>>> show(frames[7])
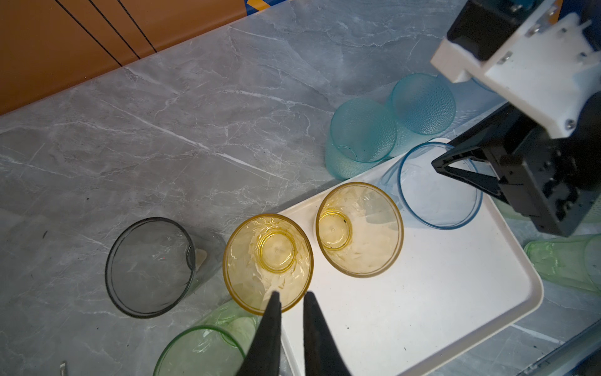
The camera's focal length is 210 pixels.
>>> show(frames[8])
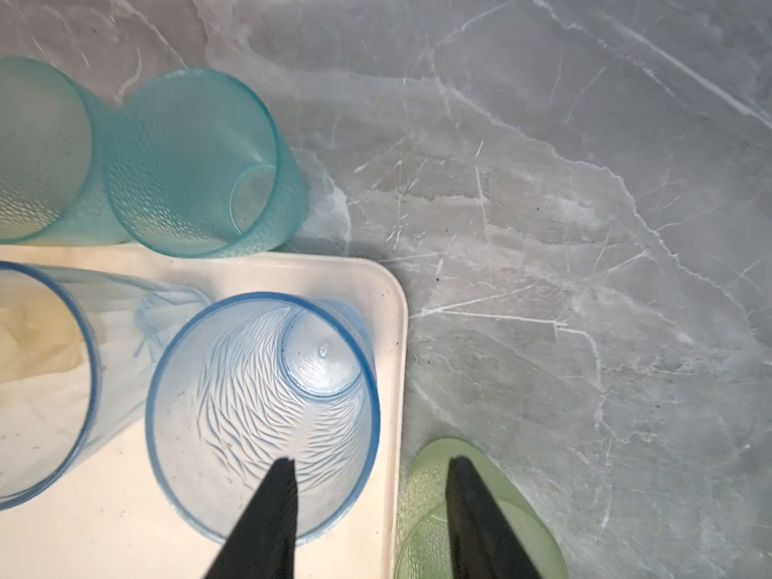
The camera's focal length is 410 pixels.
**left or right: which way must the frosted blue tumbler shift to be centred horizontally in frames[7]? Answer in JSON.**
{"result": "left"}

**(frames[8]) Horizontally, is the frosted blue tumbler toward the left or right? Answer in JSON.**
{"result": "left"}

